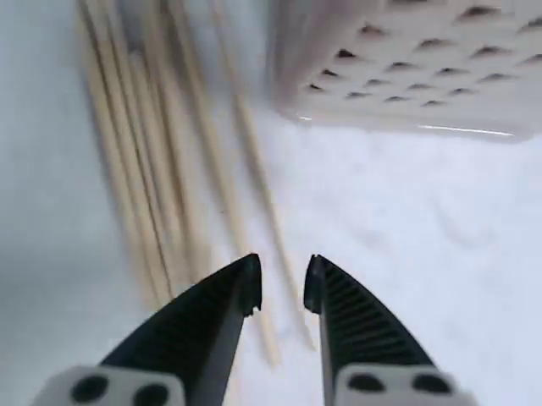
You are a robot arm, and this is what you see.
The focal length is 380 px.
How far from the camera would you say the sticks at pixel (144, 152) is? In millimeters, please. 162 millimeters
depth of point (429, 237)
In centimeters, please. 18 centimeters
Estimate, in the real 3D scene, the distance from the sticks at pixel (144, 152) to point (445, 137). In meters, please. 0.14 meters
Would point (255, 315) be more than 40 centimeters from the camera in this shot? nope
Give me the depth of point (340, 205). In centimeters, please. 17 centimeters
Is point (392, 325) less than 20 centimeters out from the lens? yep
